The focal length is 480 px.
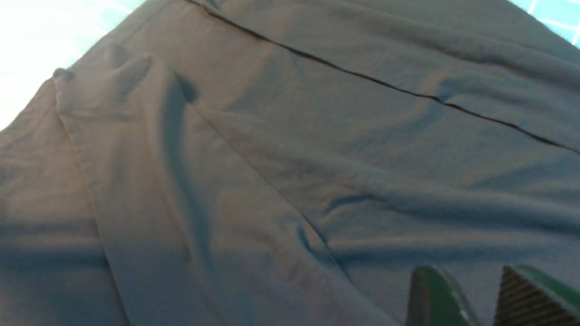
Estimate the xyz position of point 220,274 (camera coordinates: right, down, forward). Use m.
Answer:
(-0.053, 0.086, 0.370)

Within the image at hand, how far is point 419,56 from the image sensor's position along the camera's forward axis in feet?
1.570

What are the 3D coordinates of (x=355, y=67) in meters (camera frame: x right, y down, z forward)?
(0.065, -0.095, 0.479)

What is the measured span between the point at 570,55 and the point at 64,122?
0.494 m

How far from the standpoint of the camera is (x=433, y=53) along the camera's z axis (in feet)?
1.577

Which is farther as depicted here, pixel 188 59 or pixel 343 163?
pixel 188 59

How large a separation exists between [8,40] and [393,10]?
1.488 feet

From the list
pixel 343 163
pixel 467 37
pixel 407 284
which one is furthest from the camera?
pixel 467 37

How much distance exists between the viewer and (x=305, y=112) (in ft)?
1.492

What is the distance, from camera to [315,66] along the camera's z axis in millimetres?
491

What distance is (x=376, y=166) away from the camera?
1.338ft

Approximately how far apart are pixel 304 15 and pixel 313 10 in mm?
12

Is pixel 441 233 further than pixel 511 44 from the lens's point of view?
No

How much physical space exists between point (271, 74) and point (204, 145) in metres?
0.103

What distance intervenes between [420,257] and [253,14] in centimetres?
33.3

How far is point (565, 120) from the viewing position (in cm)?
41.7

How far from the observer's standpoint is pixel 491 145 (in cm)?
41.1

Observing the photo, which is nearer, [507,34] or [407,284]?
[407,284]

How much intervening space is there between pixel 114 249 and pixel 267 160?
147 mm

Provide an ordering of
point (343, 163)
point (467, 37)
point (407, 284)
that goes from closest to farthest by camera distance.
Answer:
point (407, 284) → point (343, 163) → point (467, 37)

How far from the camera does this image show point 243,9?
0.554 meters

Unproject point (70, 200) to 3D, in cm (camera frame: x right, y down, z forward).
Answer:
(-19.4, 3.3, 43.1)

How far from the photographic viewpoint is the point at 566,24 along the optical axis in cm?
48.5
